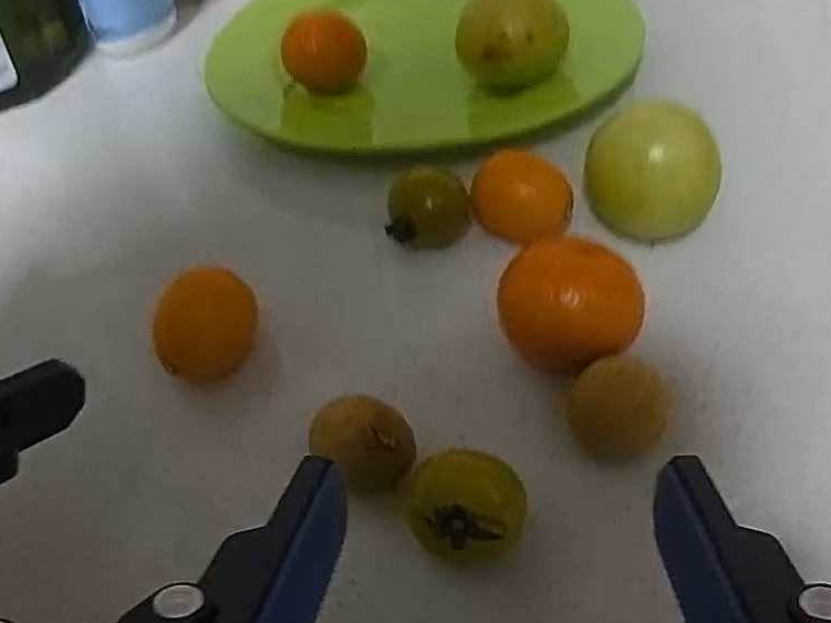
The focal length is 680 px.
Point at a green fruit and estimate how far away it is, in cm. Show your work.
Location: (467, 502)
Edge pixels: (403, 506), (527, 506)
Size in the image = 527 - 403 = 124 px
Real size ~ 3.0 cm
Distance from the camera = focal length * real size / size in the image = 680 * 3.0 / 124 = 16.5 cm
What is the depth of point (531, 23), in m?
0.271
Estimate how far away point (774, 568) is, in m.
0.082
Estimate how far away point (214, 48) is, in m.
0.319
